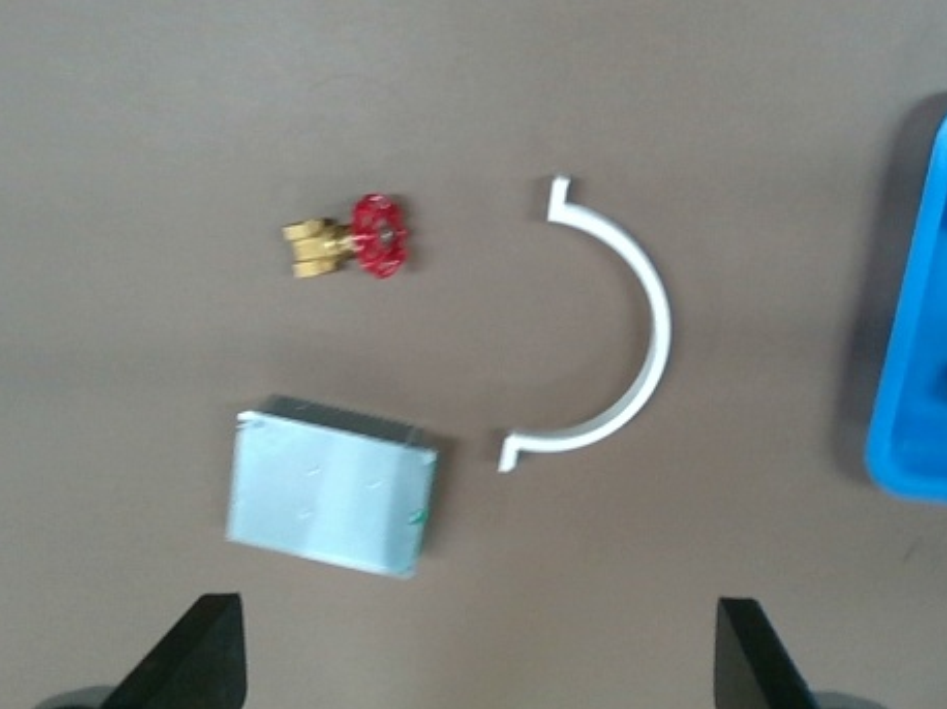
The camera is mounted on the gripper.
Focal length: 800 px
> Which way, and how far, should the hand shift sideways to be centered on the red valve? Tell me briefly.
Should be 8.2 cm to the left.
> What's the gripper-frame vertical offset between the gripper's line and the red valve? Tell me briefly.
A correction of 9.8 cm up.
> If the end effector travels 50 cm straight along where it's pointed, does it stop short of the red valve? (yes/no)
no
